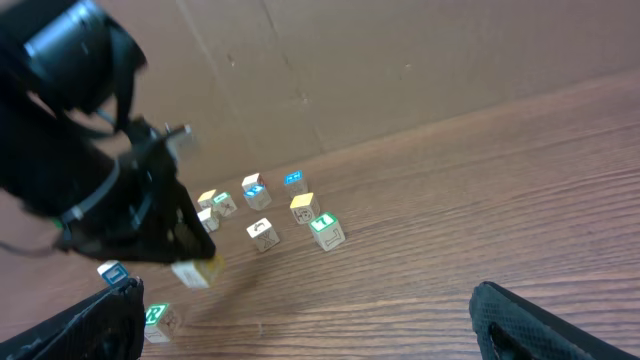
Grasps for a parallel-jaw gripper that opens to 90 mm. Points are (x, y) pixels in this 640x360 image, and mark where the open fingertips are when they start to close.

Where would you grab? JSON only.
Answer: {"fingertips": [[250, 250], [282, 230]]}

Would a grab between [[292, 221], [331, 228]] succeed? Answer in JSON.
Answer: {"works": false, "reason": "finger_hits_object"}

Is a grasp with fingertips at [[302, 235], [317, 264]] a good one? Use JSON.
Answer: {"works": false, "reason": "slips"}

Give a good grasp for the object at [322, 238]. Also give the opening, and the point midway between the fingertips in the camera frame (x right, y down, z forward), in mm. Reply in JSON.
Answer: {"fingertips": [[307, 249], [347, 223]], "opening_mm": 60, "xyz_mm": [14, 72, 403]}

